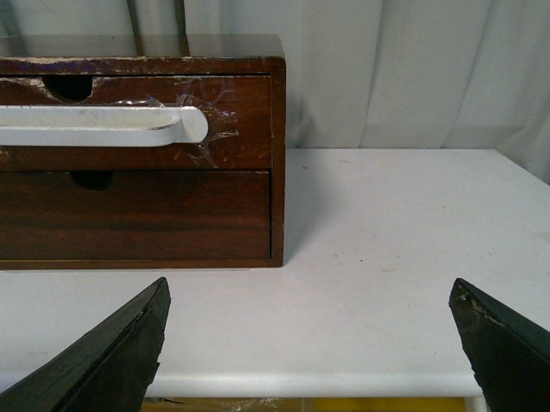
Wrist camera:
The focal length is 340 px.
Prompt: How big is the gap between the gripper tips and the chest seen at (277, 154)?
A. 96.7 cm
B. 21.4 cm
C. 45.5 cm
D. 10.1 cm
Response: B

